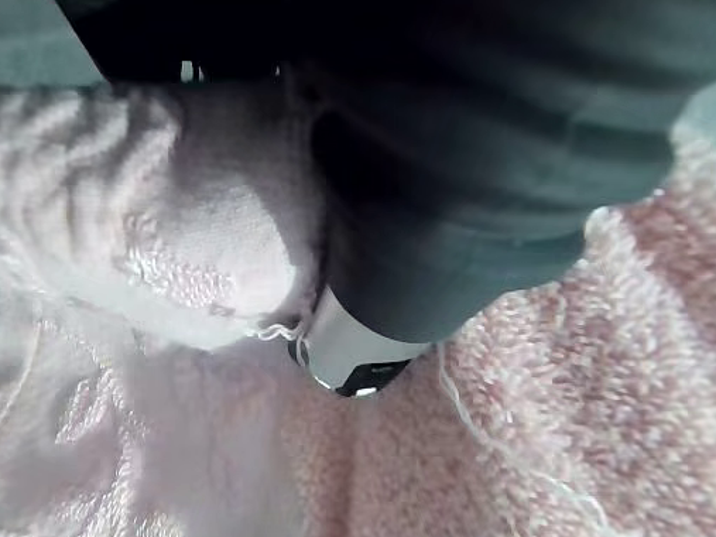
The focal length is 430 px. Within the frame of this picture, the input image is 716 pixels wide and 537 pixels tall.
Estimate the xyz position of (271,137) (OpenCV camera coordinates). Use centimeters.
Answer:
(-1.7, -2.5, 8.2)

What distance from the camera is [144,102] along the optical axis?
7.6cm

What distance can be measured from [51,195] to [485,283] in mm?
79

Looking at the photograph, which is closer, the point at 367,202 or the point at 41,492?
the point at 367,202

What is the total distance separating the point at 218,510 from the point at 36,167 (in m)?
0.103

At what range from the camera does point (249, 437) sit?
10.9cm

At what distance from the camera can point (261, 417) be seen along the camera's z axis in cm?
10.6

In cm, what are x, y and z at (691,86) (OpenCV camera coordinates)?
(4.1, -2.2, 5.4)

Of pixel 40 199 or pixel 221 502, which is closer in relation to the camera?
pixel 40 199

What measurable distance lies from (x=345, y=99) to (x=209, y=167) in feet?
0.116

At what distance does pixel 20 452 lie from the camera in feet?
0.403

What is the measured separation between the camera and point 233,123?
0.270 ft

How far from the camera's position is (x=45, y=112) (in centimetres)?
7.0

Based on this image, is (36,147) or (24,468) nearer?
(36,147)

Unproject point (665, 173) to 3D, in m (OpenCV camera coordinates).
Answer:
(0.049, -0.015, 0.071)

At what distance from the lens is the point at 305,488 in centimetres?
11.3

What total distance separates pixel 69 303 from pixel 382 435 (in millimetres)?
85

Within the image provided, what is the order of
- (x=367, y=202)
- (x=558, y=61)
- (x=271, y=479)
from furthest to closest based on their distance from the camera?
(x=271, y=479) → (x=367, y=202) → (x=558, y=61)

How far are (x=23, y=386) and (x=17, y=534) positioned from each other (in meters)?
0.048

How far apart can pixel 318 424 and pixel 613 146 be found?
83mm

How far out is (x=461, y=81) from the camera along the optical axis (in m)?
0.048

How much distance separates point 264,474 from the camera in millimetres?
114

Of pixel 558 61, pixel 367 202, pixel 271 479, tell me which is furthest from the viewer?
pixel 271 479
